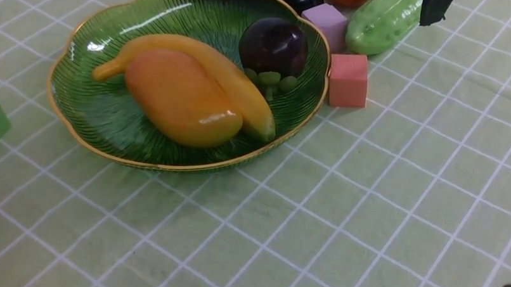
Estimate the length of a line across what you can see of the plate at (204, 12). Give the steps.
Actual size ≈ 23.4 cm
Edges: (52, 67), (327, 88)
Apparent size = sqrt((327 - 52)^2 + (88 - 67)^2) = 276 px
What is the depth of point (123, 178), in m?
0.467
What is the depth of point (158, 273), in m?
0.424
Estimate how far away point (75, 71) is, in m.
0.504
